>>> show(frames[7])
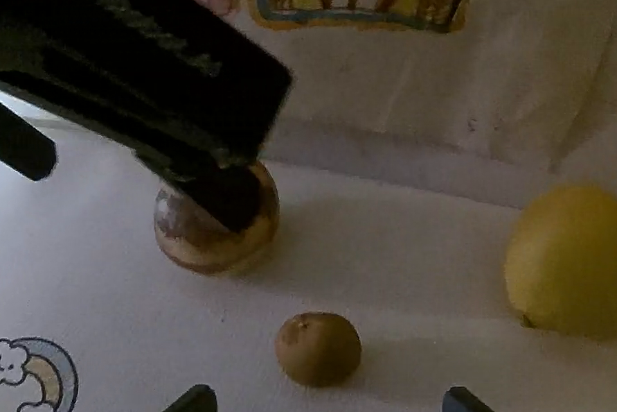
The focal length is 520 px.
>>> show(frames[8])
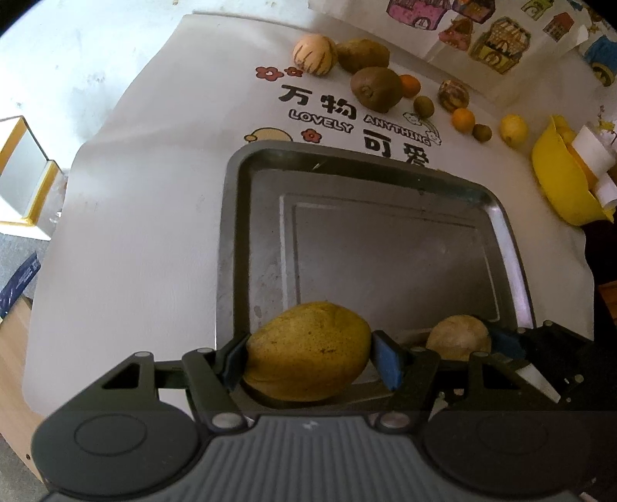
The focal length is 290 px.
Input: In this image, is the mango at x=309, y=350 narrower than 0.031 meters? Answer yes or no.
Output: no
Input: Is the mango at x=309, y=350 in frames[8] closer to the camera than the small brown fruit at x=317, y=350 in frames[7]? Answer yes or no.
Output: yes
